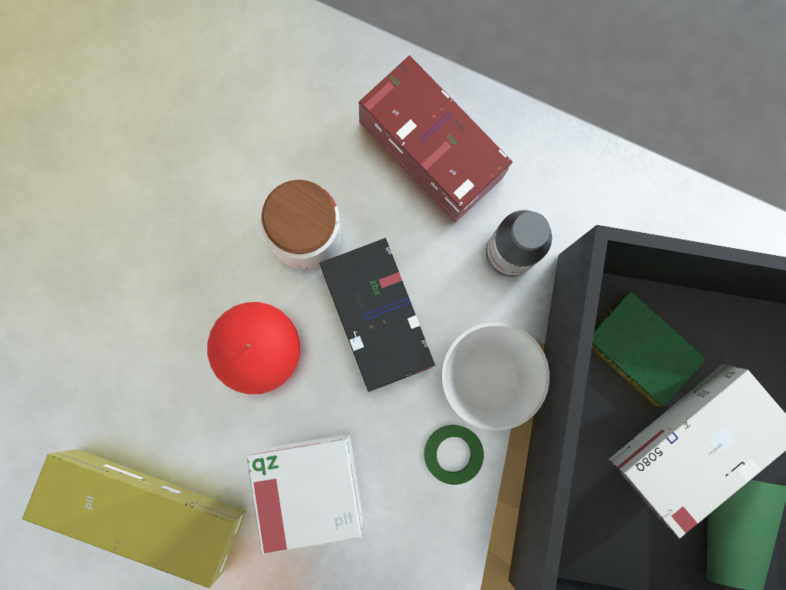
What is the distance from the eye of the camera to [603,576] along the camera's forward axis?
97.7 centimetres

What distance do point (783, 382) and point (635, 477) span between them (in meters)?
0.218

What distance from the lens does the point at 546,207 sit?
3.324ft

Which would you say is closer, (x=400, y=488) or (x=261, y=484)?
(x=261, y=484)

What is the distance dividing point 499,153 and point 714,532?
0.378 m

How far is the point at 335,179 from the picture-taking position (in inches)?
39.82

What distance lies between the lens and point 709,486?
869 millimetres

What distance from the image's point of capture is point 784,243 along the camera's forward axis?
1.015 meters

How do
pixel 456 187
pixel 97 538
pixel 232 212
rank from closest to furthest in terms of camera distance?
pixel 97 538, pixel 456 187, pixel 232 212

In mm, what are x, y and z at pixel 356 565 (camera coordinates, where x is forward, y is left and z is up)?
(977, 33, -243)

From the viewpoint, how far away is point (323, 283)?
1001 millimetres

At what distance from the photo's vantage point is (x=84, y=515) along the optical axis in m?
0.885

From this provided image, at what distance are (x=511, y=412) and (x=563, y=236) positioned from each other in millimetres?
178

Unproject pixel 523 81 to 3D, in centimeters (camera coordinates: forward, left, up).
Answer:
(167.9, -20.1, 32.9)

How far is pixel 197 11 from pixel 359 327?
34.9cm

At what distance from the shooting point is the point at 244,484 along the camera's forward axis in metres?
0.982

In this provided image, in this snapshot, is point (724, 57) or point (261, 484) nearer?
point (261, 484)

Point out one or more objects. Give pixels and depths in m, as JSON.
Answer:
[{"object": "cup", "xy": [495, 376], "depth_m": 0.992}]
